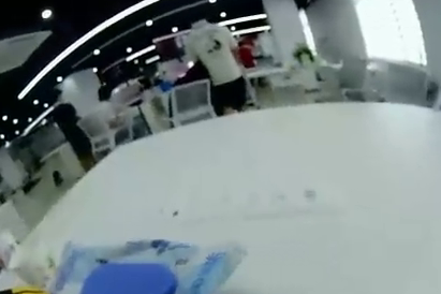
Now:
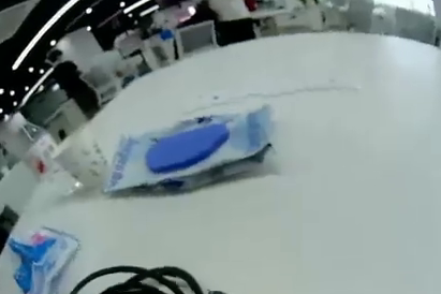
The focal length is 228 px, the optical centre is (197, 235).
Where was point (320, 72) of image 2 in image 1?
[301, 177]
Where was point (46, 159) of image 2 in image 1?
[7, 259]
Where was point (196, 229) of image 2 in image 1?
out of view
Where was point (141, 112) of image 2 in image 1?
[109, 202]
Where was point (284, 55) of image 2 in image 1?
[267, 142]
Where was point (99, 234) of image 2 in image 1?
out of view
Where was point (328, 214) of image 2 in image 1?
out of view
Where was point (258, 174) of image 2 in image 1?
out of view
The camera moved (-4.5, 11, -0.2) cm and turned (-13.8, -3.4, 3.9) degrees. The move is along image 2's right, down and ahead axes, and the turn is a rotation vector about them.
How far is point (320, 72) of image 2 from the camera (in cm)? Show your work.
Same point in image 1: (301, 177)
Lens distortion: too large to triangulate
Depth: about 27.0 cm
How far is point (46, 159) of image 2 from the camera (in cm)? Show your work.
Same point in image 1: (7, 259)
Lens distortion: too large to triangulate
Depth: about 28.8 cm
